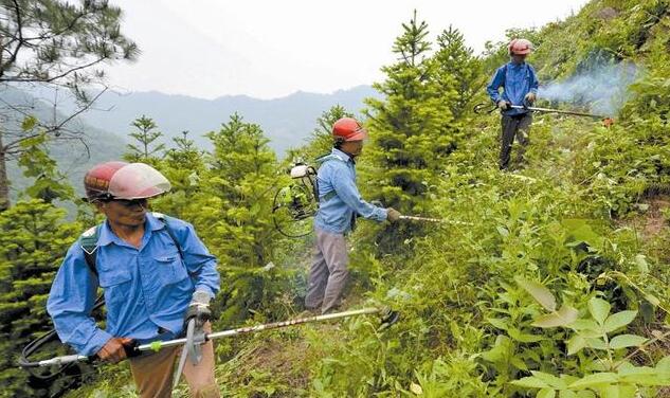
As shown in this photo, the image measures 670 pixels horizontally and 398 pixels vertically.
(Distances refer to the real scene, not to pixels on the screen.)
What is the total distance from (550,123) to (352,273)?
5984mm

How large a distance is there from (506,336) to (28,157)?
755 centimetres

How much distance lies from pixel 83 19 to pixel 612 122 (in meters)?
11.1

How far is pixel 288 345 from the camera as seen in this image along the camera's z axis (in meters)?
5.36

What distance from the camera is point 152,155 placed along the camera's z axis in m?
9.33

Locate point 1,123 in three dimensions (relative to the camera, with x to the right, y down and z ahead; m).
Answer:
(-7.56, -1.72, 9.70)

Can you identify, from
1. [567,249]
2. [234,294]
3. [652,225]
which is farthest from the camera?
[234,294]

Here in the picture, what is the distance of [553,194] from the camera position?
4.14 m

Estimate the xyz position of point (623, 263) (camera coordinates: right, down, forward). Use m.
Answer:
(2.08, 0.46, 3.08)

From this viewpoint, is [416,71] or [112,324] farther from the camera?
[416,71]

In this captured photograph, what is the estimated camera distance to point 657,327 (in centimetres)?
305

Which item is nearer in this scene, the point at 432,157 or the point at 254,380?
the point at 254,380

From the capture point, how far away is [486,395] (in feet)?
8.27

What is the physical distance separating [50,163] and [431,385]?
7098 millimetres

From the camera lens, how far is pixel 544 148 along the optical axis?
7.88m

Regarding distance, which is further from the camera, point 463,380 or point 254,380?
point 254,380

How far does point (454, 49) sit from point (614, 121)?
4788mm

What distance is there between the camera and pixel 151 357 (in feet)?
11.9

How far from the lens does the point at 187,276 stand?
3.74 meters

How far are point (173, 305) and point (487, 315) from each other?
8.38 ft

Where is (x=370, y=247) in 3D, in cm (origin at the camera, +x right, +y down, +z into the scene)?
(56, 74, 660)

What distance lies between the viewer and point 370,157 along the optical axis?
6.57 m

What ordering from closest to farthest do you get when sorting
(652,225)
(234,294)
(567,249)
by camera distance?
1. (567,249)
2. (652,225)
3. (234,294)
